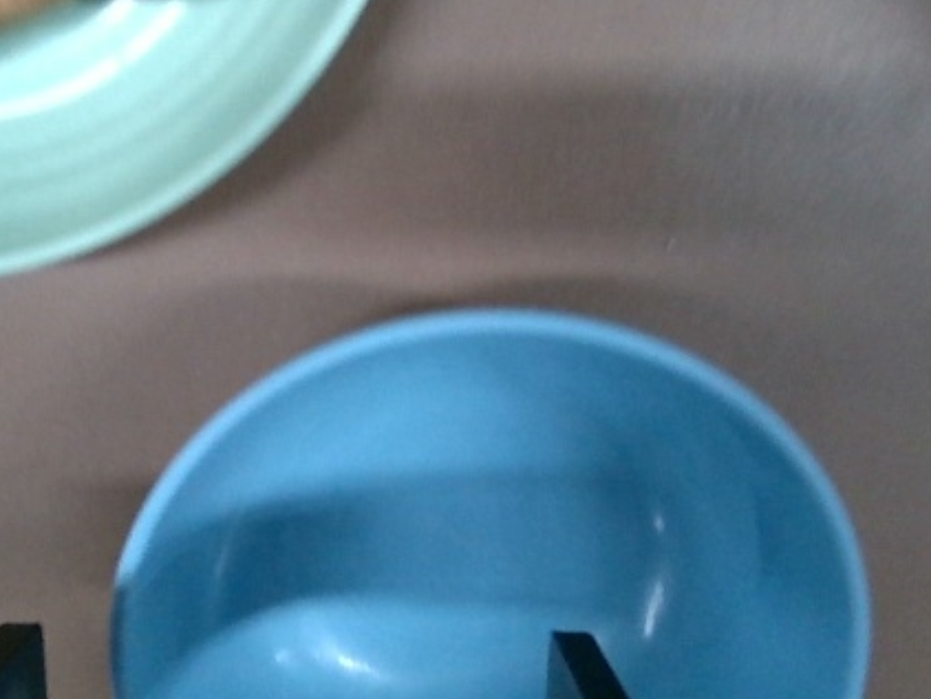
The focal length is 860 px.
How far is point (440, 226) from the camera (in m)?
0.185
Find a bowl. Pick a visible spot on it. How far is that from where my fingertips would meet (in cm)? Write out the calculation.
Where the fingertips would meet: at (297, 676), depth ~ 16.4 cm
Bowl: at (521, 565), depth ~ 19.8 cm
Forward = object depth - fingertip depth = 19.8 - 16.4 = 3.4 cm
Right of the fingertips ~ 5.0 cm
Down from the fingertips ~ -1.3 cm
Distance = sqrt(forward**2 + right**2 + down**2) = sqrt(3.4**2 + 5.0**2 + (-1.3)**2) = 6.2 cm
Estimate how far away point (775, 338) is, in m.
0.192
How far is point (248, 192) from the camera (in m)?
0.183
